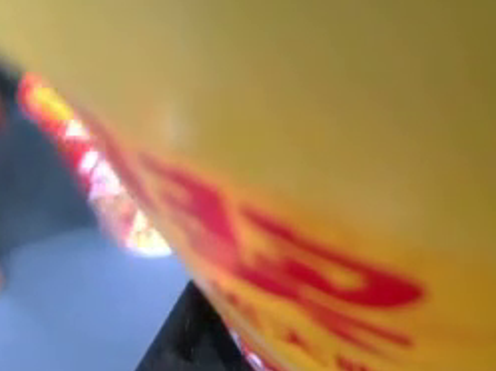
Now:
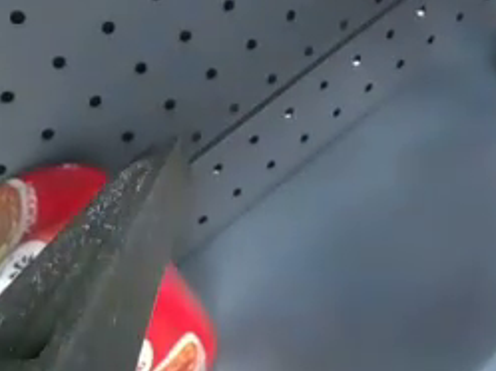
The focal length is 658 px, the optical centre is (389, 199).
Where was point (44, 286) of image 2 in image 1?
on the gripper
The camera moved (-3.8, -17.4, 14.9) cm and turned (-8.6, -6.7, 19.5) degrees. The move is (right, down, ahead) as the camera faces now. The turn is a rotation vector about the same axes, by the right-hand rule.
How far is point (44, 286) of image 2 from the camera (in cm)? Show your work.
Same point in image 1: it moves with the camera, so can't triangulate
Depth ~ 8.6 cm
